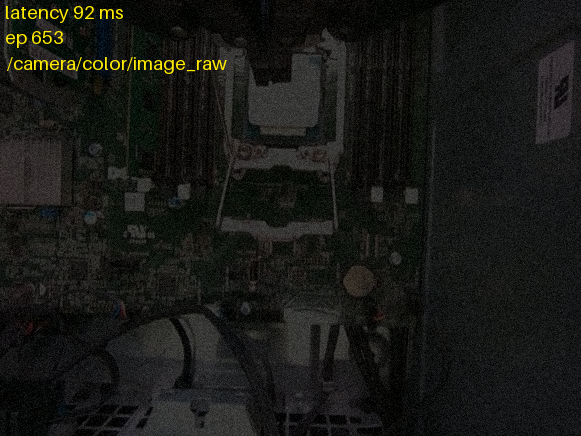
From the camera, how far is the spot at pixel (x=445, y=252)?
199 mm

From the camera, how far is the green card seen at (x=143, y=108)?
206 mm

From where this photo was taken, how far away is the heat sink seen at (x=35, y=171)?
222 mm

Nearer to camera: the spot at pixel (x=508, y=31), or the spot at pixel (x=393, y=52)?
the spot at pixel (x=508, y=31)

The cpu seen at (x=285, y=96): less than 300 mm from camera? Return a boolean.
true

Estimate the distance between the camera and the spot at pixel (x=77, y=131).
230 mm

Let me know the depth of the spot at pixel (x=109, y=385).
249 mm

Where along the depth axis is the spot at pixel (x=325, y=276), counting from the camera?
231 mm

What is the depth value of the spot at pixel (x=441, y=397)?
198 mm

